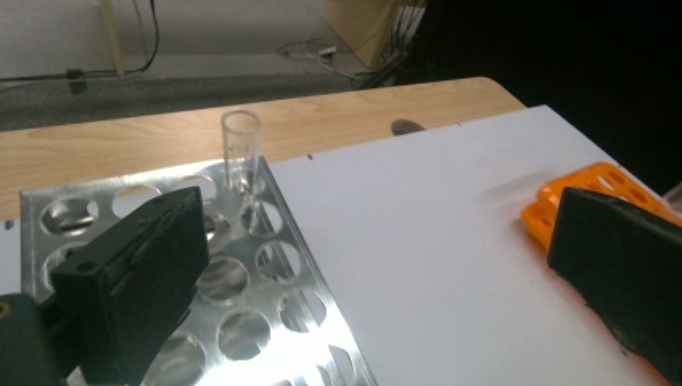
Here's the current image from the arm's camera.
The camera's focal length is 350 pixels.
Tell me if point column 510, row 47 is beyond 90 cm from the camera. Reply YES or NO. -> YES.
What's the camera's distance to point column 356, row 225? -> I'd estimate 26.6 cm.
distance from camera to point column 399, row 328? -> Around 22.1 cm.
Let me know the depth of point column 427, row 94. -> It's roughly 47.6 cm from the lens.
